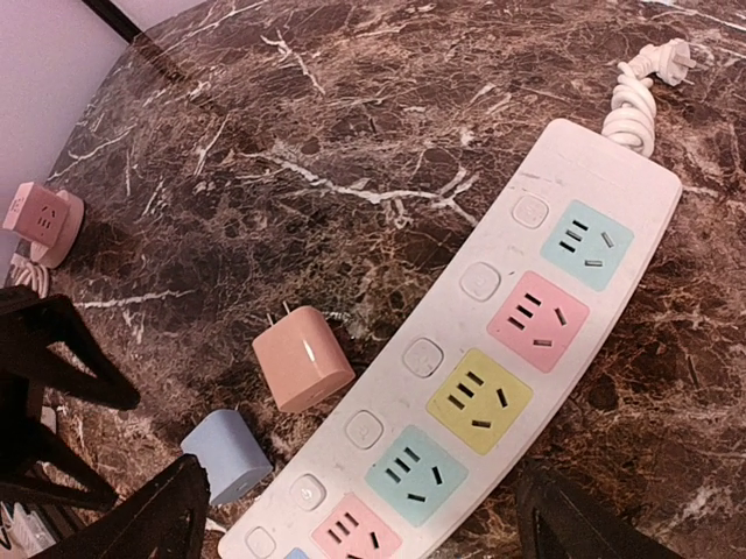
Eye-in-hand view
A crop window is centered on the light blue plug located at 226,448. To re-center it on the white power strip located at 457,396, which way should it slide, right or left?
Answer: right
If the arm picks up objects in order from the left of the image to the right, which does it grab first, the white power strip located at 457,396 or the light blue plug located at 226,448?
Answer: the light blue plug
